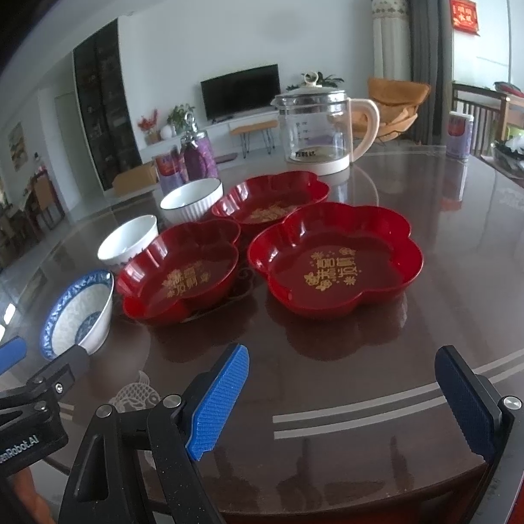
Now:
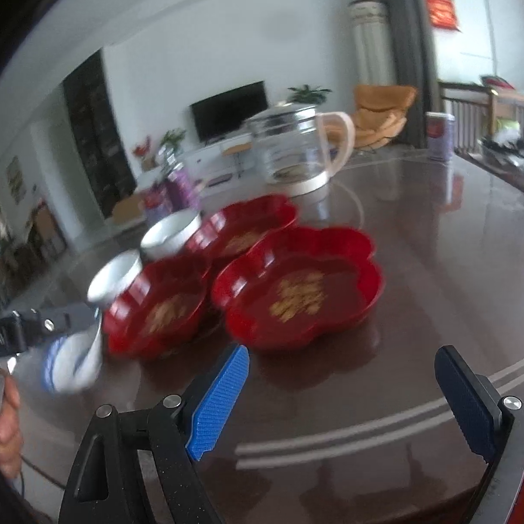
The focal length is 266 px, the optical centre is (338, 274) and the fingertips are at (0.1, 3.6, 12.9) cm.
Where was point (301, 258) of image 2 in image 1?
[333, 233]
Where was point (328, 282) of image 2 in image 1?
[359, 259]
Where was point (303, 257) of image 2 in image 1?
[335, 233]
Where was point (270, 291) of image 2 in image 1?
[303, 262]
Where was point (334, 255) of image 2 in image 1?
[366, 233]
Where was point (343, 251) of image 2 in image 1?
[378, 229]
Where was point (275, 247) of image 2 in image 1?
[309, 220]
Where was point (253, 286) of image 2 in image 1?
[285, 256]
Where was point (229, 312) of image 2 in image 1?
[266, 276]
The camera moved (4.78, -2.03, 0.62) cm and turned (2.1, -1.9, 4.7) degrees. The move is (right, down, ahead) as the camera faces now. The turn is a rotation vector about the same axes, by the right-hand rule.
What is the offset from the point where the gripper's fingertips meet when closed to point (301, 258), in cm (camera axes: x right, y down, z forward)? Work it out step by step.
Match in image 1: (333, 233)
Lens distortion: small
With the camera's turn undone = (333, 233) rotated by (-2.1, 1.9, -4.7) degrees = (339, 243)
Disparity in x = 339 − 301 = 38 px
Pixels from centre = 339 − 338 = 1 px
Depth = (focal length × move right − pixels from centre × move ahead) / disparity = (266 × 4.78 − 1 × 0.62) / 38 = (1271.48 − 0.62) / 38 = 1270.86 / 38 = 33.4 cm
Right of the camera = (x − centre x) × depth / focal length = (301 − 338) × 33.4 / 266 = -4.6 cm
Down from the camera = (y − centre y) × depth / focal length = (258 − 274) × 33.4 / 266 = -2.0 cm
Offset = (right, down, depth) − fingertips = (-4.6, -2.0, 33.4) − (0.1, 3.6, 12.9) = (-4.7, -5.6, 20.5) cm
If I closed now, would that point be between the fingertips? no
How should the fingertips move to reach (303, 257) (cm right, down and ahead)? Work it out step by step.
Match in image 1: (335, 233)
Lens distortion: small
With the camera's turn undone = (335, 233) rotated by (-2.1, 1.9, -4.7) degrees = (341, 243)
Disparity in x = 341 − 303 = 38 px
Pixels from centre = 341 − 338 = 3 px
Depth = (focal length × move right − pixels from centre × move ahead) / disparity = (266 × 4.78 − 3 × 0.62) / 38 = (1271.48 − 1.86) / 38 = 1269.62 / 38 = 33.4 cm
Right of the camera = (x − centre x) × depth / focal length = (303 − 338) × 33.4 / 266 = -4.4 cm
Down from the camera = (y − centre y) × depth / focal length = (257 − 274) × 33.4 / 266 = -2.1 cm
Offset = (right, down, depth) − fingertips = (-4.4, -2.1, 33.4) − (0.1, 3.6, 12.9) = (-4.5, -5.7, 20.5) cm
If I closed now, would that point be between the fingertips? no
